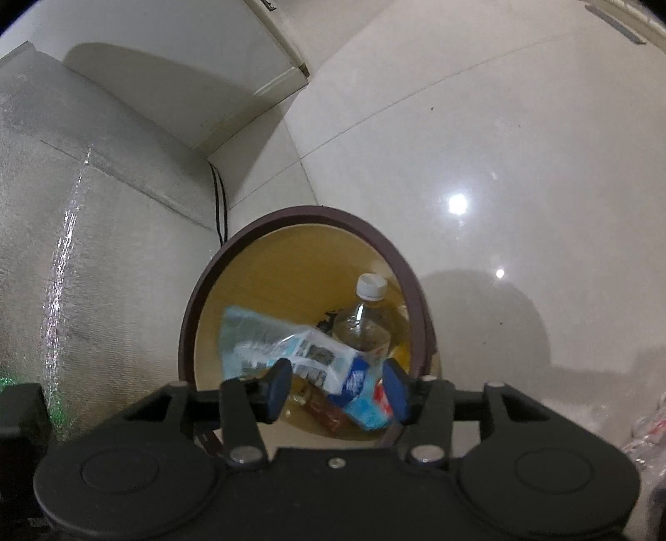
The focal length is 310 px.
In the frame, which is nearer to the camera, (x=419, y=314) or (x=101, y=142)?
(x=419, y=314)

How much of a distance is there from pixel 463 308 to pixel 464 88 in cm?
48.0

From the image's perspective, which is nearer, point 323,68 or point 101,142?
point 101,142

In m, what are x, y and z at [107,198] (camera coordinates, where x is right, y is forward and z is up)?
(-0.389, 0.395, 0.151)

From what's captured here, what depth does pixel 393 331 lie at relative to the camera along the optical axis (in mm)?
342

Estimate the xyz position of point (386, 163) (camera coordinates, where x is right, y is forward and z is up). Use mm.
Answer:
(90, 561, 242)

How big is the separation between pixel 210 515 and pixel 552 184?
570 millimetres

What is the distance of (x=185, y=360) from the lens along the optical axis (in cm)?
27.1

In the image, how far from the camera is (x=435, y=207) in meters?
0.49

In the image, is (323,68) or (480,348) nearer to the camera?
(480,348)

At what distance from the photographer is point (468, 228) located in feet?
1.51

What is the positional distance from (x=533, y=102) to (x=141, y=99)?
959 millimetres

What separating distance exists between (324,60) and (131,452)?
102.9 cm

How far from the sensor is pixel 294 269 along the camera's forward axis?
331mm

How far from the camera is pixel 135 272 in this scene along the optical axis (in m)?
0.40

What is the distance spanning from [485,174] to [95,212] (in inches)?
25.51

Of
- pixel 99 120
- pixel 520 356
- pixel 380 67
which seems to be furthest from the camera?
pixel 380 67

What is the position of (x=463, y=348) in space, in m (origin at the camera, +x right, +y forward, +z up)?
(0.179, 0.418, -0.086)

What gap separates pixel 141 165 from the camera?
1.648 feet

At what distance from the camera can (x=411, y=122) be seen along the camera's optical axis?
1.842ft

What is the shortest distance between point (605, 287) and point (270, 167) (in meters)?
0.74

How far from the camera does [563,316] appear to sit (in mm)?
360

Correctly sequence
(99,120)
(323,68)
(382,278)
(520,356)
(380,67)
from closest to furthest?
(382,278)
(520,356)
(99,120)
(380,67)
(323,68)
